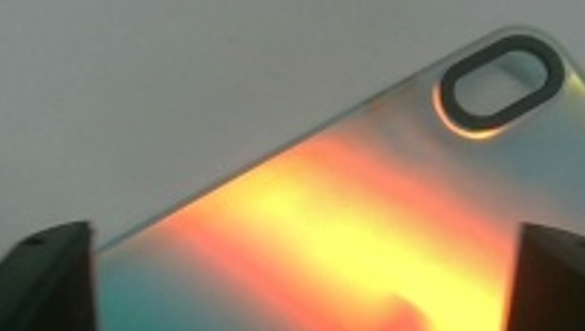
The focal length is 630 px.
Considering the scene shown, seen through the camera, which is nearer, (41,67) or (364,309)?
(364,309)

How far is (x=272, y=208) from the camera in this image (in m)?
0.162

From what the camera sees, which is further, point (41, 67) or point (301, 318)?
point (41, 67)

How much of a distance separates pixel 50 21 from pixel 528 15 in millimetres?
134

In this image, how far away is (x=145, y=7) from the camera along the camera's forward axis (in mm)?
182

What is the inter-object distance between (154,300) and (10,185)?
0.051 m

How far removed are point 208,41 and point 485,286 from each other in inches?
3.87

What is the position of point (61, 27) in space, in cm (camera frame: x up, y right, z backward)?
(3.9, -6.6, -17.9)

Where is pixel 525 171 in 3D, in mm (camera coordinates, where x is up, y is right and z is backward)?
(-2, 60, -167)

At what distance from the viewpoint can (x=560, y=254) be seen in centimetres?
8.9

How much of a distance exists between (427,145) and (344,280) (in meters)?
0.042

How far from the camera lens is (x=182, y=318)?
15.2 cm

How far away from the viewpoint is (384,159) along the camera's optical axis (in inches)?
6.57

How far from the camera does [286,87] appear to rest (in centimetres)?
17.4

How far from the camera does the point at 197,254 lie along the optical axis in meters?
0.158

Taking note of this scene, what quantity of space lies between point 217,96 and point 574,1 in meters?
0.102

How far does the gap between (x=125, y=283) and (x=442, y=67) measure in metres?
0.102

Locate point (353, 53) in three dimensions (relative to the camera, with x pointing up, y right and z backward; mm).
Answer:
(30, 16, -178)

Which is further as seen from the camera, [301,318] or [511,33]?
[511,33]

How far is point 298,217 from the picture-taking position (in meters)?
0.161

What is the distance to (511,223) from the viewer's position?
0.532 feet
